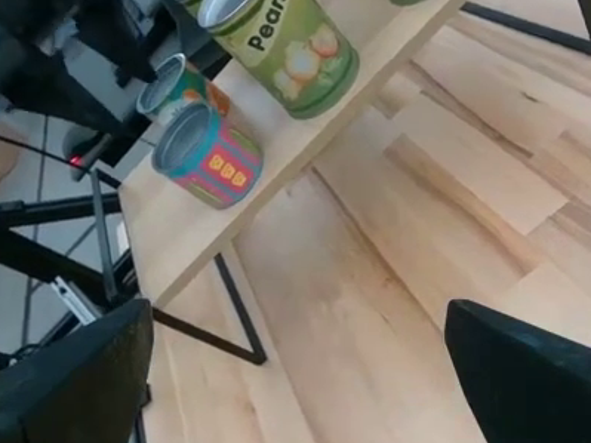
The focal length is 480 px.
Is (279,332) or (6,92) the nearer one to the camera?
(6,92)

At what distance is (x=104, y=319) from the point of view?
0.090m

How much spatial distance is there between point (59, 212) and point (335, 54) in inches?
15.69

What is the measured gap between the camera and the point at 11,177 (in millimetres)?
4357

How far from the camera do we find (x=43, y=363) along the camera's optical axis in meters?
0.070

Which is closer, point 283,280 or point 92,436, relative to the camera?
point 92,436

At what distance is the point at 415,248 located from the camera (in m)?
0.431

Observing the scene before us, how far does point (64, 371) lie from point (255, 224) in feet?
1.698

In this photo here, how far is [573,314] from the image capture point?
13.01 inches

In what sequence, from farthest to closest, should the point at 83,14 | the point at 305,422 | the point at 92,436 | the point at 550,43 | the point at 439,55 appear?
the point at 439,55
the point at 550,43
the point at 305,422
the point at 83,14
the point at 92,436

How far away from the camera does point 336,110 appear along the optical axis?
13.76 inches

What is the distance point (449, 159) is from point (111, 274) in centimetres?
31.4

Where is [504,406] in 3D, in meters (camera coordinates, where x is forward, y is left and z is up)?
(0.089, -0.038, -0.034)

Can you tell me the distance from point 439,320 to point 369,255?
0.096 meters

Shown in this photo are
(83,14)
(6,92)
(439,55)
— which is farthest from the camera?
(439,55)

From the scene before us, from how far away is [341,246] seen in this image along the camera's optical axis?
19.04 inches

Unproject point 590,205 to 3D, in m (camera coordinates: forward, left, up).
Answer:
(0.359, -0.210, 0.011)

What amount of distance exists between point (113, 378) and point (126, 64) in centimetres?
37.3

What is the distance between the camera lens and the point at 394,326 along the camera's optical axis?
405 millimetres

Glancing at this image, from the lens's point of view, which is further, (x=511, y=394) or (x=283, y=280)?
(x=283, y=280)

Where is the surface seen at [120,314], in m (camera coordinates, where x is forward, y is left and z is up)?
(0.093, 0.035, -0.018)

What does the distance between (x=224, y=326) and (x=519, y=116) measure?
1.168 feet

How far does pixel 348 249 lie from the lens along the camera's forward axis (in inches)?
18.74
